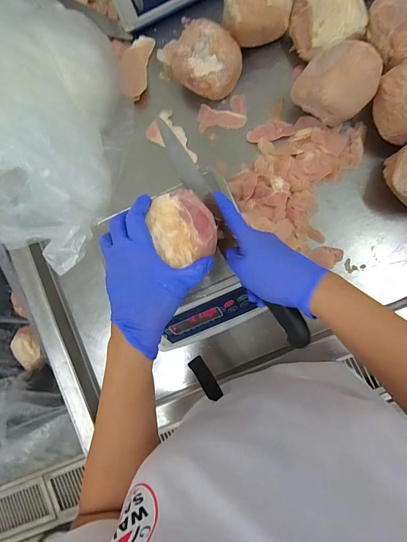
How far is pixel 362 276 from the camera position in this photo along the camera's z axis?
0.537 metres

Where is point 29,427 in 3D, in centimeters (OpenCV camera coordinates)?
(-38.3, 34.5, 67.7)

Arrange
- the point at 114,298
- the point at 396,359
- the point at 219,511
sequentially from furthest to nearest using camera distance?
the point at 114,298
the point at 396,359
the point at 219,511

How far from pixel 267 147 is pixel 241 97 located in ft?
0.385

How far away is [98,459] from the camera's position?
0.316m

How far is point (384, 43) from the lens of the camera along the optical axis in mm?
499

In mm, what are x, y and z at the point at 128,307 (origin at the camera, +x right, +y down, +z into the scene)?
(-74, 36, 304)

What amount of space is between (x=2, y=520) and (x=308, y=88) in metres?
2.217

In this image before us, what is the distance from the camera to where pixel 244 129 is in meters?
0.594

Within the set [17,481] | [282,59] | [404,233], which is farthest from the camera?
[17,481]

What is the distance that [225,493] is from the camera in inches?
8.16

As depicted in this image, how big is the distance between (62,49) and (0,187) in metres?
0.264

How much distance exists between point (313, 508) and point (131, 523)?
0.127 m

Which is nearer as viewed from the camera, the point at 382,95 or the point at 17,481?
the point at 382,95

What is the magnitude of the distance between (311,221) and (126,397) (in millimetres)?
423

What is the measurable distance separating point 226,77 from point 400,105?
0.283 meters

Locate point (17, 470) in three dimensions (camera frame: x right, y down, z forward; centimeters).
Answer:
(-91.6, 98.7, 151.8)

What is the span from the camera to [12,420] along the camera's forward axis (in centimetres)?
69.7

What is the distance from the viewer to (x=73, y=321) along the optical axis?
60.3cm

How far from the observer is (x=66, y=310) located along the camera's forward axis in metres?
0.601

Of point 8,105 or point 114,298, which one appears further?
point 8,105

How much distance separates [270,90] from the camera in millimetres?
590

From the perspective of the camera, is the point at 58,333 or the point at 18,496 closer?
the point at 58,333
